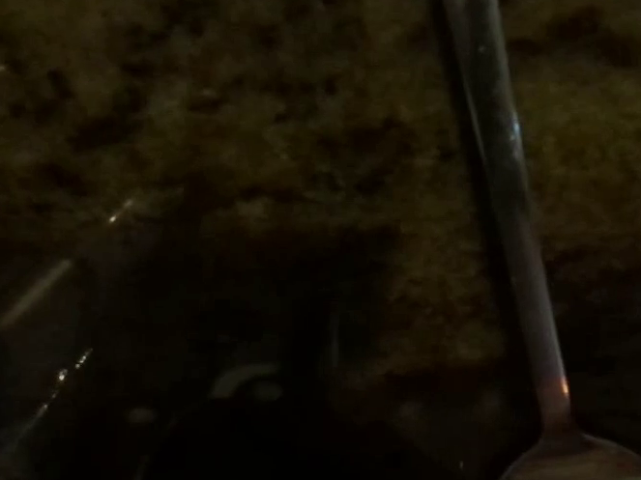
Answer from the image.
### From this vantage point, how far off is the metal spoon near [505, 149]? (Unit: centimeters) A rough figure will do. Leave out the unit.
18

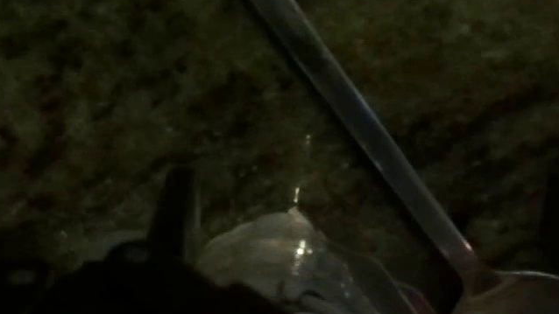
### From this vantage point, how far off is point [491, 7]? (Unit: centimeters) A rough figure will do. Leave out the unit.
20

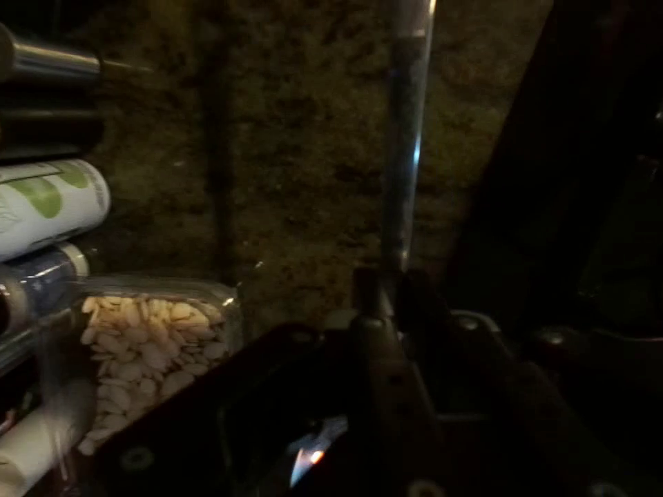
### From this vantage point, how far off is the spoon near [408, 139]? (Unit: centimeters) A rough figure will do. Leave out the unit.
16

